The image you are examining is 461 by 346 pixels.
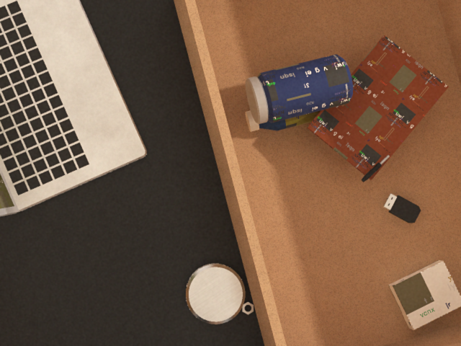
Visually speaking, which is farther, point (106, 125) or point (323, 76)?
point (106, 125)

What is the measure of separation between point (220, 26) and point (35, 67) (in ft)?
0.912

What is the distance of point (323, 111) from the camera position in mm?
1142

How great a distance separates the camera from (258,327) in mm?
1174

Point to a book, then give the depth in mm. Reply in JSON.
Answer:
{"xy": [379, 107], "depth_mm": 1139}

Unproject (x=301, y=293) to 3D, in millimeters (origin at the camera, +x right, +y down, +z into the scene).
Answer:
(104, 176, 1178)

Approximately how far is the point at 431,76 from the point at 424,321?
35.3 cm

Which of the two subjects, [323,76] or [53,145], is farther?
[53,145]

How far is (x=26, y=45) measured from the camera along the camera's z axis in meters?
1.170

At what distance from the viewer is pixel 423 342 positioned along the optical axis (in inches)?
44.43

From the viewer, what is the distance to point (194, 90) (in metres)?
1.193

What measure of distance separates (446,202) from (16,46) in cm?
67.6

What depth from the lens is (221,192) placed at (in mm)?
1185

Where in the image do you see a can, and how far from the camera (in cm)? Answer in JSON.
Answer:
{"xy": [215, 293], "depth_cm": 113.9}

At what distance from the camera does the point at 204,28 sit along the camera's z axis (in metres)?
1.197

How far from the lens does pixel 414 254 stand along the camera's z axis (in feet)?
3.910

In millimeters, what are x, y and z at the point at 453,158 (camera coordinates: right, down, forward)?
(335, -22, 1205)

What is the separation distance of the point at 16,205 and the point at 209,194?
0.918 feet
